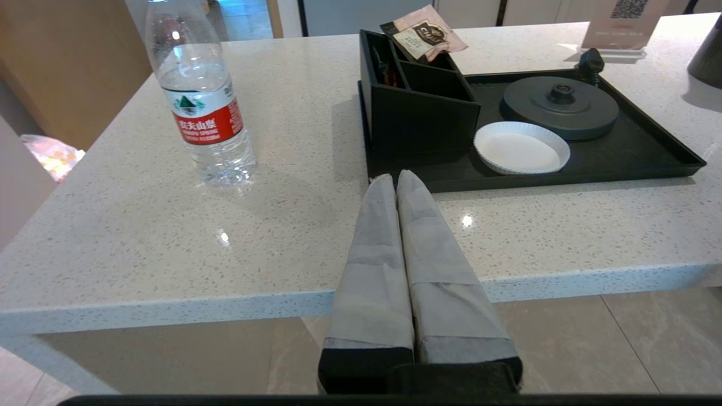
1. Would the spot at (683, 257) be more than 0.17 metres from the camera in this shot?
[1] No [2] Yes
2
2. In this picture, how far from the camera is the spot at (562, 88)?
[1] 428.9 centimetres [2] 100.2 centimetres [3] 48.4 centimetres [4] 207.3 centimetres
3
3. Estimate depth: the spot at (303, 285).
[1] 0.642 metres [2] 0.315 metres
2
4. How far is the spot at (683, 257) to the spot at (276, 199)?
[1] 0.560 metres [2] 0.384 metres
2
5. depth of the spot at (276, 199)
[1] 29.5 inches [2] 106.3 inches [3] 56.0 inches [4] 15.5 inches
4
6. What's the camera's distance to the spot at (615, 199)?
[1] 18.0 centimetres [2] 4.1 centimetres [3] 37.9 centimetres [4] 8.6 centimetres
3
